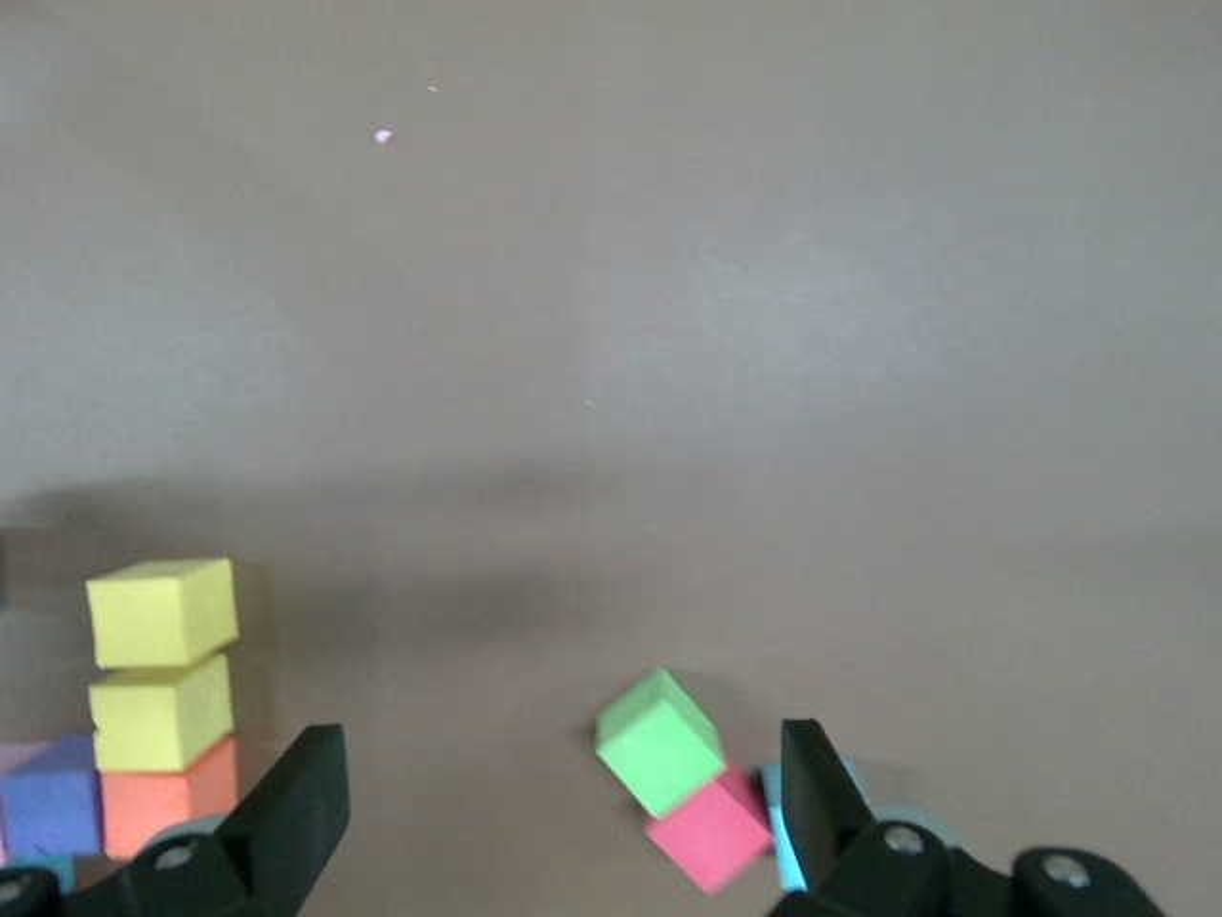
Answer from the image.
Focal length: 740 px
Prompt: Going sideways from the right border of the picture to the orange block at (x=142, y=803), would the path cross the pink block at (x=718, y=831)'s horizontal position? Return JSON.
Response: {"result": "yes"}

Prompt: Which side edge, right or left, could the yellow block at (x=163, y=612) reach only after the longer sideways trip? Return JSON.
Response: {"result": "right"}

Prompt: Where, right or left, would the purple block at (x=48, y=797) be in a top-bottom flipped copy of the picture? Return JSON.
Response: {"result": "left"}

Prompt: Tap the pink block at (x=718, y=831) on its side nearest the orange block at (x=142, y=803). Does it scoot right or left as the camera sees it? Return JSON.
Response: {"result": "right"}

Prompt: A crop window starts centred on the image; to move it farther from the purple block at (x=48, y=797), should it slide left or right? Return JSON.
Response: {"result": "right"}

